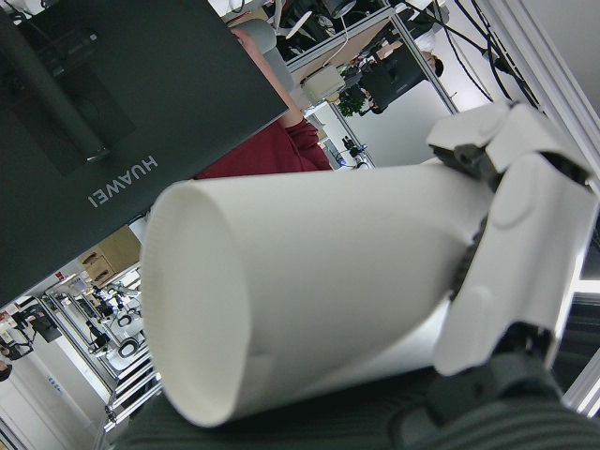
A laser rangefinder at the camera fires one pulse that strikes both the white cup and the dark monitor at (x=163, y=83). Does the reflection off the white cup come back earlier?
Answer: Yes
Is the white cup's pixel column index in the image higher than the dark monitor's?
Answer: Yes
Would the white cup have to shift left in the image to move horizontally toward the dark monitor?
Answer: Yes
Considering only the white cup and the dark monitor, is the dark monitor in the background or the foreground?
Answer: The background
